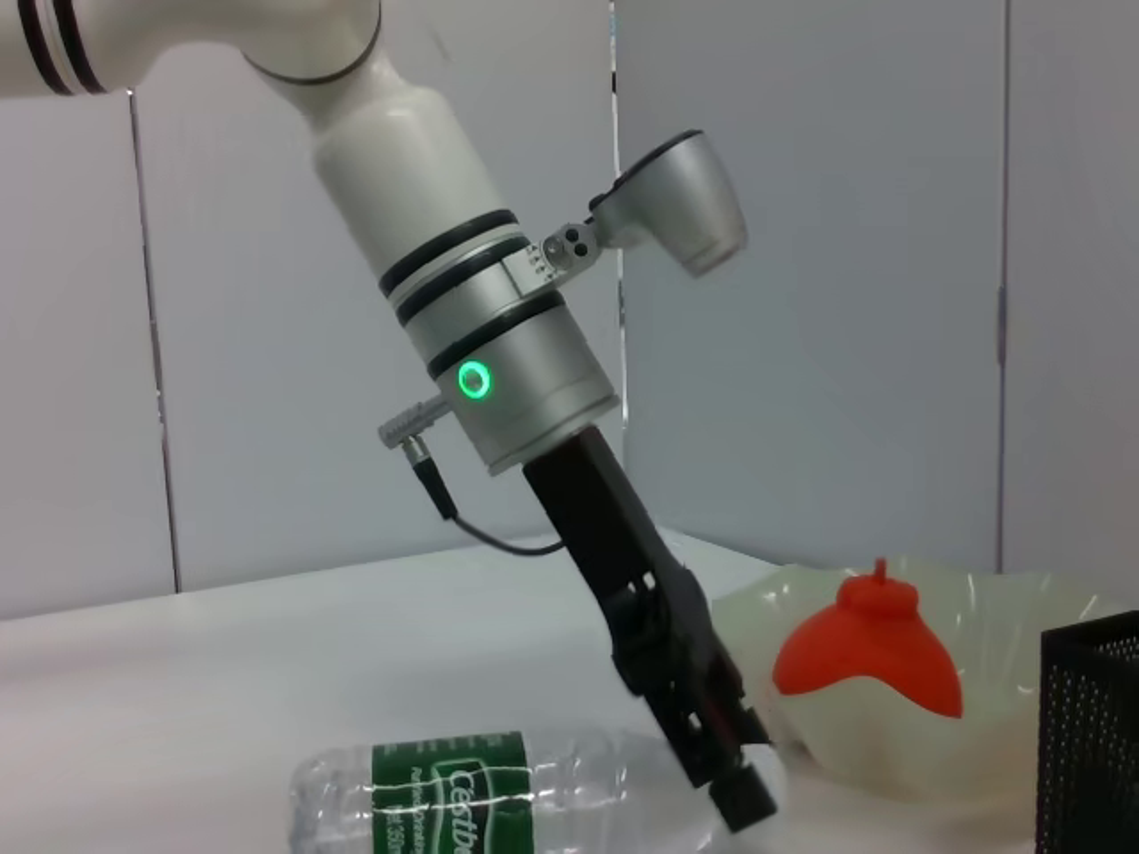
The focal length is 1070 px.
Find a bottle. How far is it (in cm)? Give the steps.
Pixel: (556, 790)
Opposite edges: (292, 791), (696, 791)
Span in the image = 696 − 292 = 404 px
Physical span ≈ 14.5 cm
Distance = focal length × physical span / span in the image = 1070 × 14.5 / 404 = 38.4 cm
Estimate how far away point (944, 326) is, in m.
0.69
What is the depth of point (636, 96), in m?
0.95
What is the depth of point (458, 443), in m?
0.94
